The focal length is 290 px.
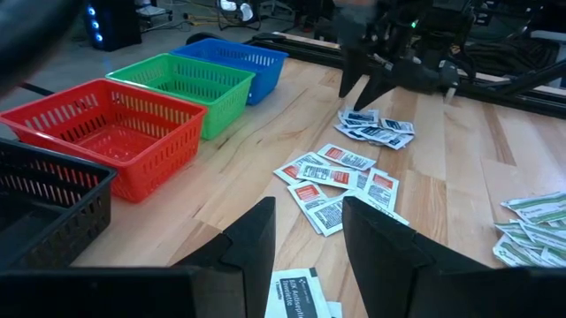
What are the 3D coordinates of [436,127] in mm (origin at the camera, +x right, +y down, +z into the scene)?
(227, -51, 427)

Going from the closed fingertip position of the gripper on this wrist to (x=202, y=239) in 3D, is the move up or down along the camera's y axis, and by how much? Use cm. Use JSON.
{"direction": "down", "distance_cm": 4.5}

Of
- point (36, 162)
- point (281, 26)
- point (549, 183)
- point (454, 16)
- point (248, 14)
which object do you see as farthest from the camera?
point (281, 26)

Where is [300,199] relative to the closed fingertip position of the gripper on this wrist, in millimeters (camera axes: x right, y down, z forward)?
(5, 18, 170)

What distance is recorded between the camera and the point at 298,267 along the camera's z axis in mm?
222

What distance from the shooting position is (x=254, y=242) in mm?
69

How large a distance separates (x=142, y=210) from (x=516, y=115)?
0.59m

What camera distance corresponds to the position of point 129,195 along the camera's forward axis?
0.25 m

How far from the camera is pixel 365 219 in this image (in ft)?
0.28

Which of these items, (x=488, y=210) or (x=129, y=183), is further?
(x=488, y=210)

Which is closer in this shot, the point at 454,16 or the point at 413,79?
the point at 413,79

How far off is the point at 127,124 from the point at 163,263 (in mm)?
206

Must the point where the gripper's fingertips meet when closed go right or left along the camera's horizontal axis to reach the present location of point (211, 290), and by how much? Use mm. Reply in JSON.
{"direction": "left", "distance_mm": 20}

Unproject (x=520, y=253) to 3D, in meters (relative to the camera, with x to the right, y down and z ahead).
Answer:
(0.202, 0.079, 0.243)

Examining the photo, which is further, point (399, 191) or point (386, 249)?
point (399, 191)

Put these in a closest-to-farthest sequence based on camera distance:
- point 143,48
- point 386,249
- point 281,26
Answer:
point 386,249 < point 143,48 < point 281,26

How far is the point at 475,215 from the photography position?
28.4cm

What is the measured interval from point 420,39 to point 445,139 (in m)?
0.23

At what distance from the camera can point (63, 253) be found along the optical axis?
0.623 ft

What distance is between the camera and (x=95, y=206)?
0.20 metres

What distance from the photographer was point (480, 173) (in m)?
0.34

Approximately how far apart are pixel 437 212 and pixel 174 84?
39.2 centimetres

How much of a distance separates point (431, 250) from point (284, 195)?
0.22 meters

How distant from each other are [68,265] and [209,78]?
290 mm

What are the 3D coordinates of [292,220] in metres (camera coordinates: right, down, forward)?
(0.007, 0.053, 0.259)

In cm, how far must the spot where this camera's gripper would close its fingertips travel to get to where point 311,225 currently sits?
15.2

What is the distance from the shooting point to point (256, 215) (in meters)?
0.09
